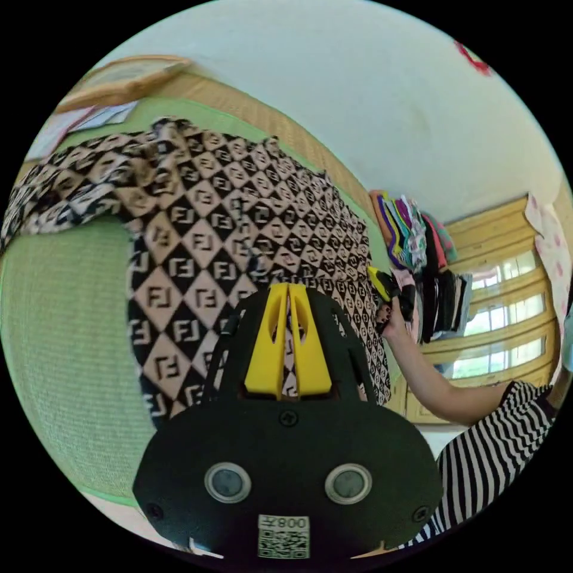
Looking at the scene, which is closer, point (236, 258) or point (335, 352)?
point (335, 352)

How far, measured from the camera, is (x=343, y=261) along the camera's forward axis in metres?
0.362

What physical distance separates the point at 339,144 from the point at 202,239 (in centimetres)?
75.5

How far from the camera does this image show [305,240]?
29.0 centimetres

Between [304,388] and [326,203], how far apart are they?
16.88 inches

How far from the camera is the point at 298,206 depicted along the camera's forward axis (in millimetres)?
304

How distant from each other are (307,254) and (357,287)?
0.195m

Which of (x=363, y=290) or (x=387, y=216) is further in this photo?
(x=387, y=216)

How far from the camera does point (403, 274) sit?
0.767 metres

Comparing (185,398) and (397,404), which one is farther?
(397,404)

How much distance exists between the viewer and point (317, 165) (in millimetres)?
443

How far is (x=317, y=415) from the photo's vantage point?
0.047m

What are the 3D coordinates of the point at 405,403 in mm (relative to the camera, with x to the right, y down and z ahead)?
(1146, 1109, 1206)

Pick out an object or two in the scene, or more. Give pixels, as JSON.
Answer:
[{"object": "green woven mat", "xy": [53, 335]}]

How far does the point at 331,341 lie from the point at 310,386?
0.026m

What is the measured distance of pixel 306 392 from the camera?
0.201 feet

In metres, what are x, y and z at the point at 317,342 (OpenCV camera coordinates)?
(0.013, 0.025, 0.079)

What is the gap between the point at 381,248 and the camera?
689 mm
